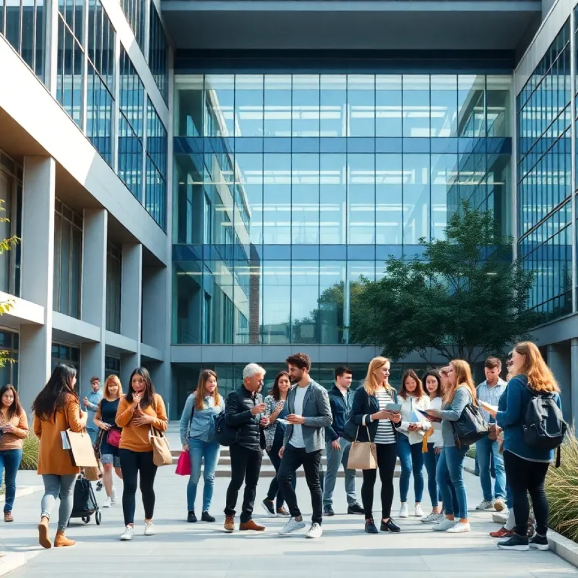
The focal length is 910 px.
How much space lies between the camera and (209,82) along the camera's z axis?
43.5 m

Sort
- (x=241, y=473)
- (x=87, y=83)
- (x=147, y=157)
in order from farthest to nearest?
(x=147, y=157) → (x=87, y=83) → (x=241, y=473)

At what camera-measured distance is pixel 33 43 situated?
2198 centimetres

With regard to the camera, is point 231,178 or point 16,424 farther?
point 231,178

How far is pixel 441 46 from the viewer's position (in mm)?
42281

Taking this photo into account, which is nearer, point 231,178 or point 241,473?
point 241,473

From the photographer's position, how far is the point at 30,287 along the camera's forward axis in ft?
74.9

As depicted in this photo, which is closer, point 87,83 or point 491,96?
point 87,83

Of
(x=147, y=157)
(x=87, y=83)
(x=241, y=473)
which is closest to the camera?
(x=241, y=473)

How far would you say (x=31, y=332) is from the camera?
22984mm

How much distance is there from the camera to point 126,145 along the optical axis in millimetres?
33062

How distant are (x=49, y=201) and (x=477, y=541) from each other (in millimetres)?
16233

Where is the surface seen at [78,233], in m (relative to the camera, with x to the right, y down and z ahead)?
(-7.07, -1.85, 30.61)

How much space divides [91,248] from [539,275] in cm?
1760

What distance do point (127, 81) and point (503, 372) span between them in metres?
22.2

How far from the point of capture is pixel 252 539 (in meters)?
9.97

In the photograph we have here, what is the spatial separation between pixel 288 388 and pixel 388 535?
243 cm

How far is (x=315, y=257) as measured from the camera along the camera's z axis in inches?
1663

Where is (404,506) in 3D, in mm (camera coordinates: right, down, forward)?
(1522, 2855, 11969)

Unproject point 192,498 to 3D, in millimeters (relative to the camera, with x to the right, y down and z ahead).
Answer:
(-1217, 2651, 11531)

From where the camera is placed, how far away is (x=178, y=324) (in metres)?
42.7

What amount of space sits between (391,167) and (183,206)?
32.5 feet

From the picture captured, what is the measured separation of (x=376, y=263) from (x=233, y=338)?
293 inches
